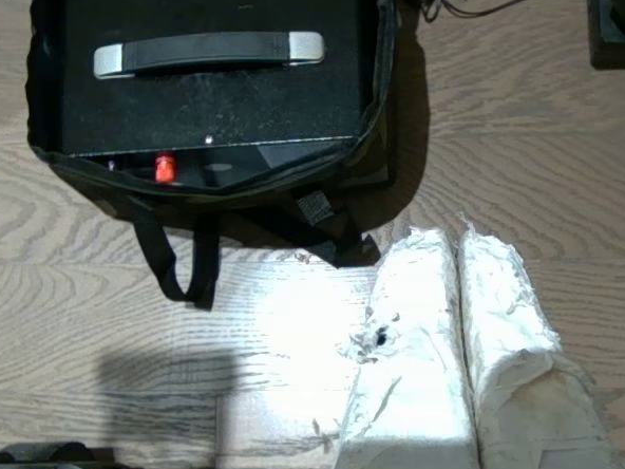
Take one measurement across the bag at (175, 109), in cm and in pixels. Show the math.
Physical span ~ 30.4 cm
Endpoints: (29, 109), (386, 109)
Span in the image = 386 - 29 = 357 px
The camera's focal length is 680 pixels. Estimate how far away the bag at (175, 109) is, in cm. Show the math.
Distance from the camera = focal length * physical span / span in the image = 680 * 30.4 / 357 = 57.9 cm
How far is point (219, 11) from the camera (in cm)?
59.5
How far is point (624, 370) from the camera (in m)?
0.68
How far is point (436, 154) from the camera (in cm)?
72.9
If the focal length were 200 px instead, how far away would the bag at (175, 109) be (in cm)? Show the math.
Distance from the camera = focal length * physical span / span in the image = 200 * 30.4 / 357 = 17.0 cm
